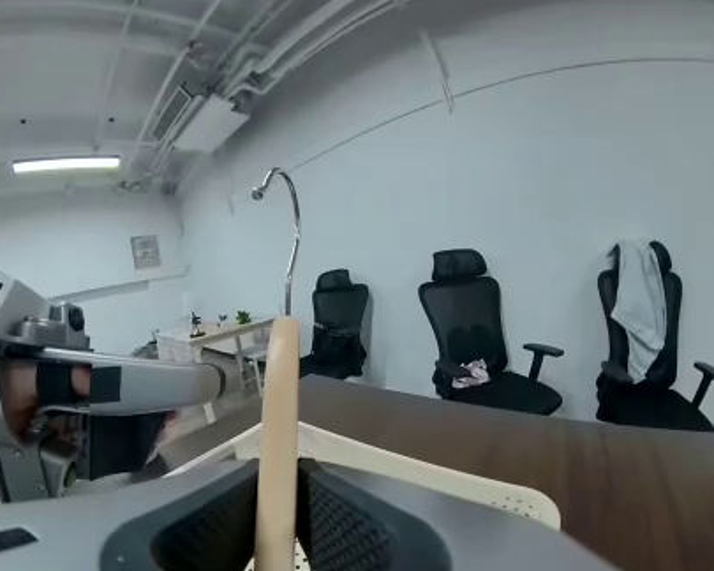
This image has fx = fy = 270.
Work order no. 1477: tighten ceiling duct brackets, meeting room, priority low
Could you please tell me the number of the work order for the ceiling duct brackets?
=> The work order number is 1477.
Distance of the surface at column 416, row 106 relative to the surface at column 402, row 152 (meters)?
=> Somewhere around 0.35 m.
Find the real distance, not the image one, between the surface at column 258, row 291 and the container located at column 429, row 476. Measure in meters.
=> Best guess: 3.06 m.
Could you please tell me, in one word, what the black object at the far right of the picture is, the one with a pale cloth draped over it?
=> Chair
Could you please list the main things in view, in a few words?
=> Black chairs, brown table, cream perforated basket, curved metal pipe, ceiling light, pale cloth
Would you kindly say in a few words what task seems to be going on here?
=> Gripping a cream basket by its handle
